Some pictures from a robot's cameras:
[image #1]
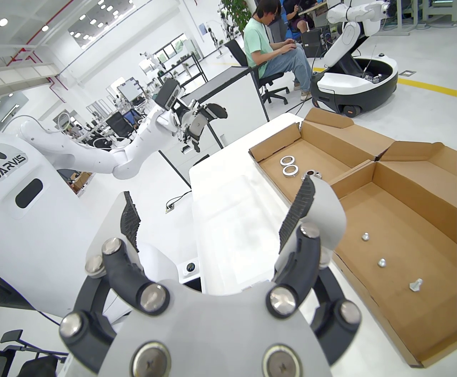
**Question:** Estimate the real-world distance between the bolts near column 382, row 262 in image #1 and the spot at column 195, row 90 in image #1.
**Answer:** 1.27 m

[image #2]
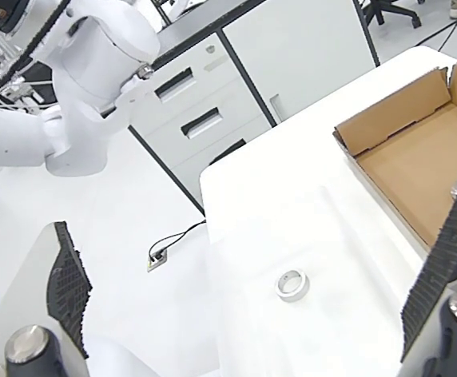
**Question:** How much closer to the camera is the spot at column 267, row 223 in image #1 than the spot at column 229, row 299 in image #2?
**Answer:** 0.11 m

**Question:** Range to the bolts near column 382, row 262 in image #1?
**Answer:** 0.30 m

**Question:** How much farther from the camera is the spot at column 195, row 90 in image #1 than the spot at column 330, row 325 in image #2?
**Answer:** 0.71 m

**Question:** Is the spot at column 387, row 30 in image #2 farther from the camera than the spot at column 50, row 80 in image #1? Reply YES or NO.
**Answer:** NO

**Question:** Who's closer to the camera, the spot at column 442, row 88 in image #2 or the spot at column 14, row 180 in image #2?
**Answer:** The spot at column 442, row 88 in image #2

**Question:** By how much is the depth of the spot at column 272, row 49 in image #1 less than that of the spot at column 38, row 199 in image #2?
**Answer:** 1.79 m

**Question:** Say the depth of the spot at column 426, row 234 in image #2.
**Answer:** 0.48 m

